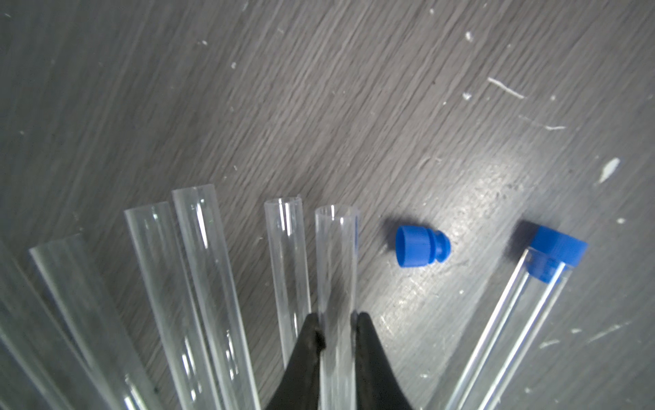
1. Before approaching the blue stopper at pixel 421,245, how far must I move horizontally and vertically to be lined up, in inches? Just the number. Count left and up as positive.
[-1.4, +1.3]
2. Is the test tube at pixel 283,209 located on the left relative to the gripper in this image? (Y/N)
Y
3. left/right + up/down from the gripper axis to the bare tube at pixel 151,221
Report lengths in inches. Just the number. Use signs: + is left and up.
[+3.2, +1.3]
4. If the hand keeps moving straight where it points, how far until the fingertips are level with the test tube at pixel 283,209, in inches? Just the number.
1.1
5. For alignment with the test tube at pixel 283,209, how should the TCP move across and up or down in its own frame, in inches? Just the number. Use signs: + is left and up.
[+0.8, +1.5]
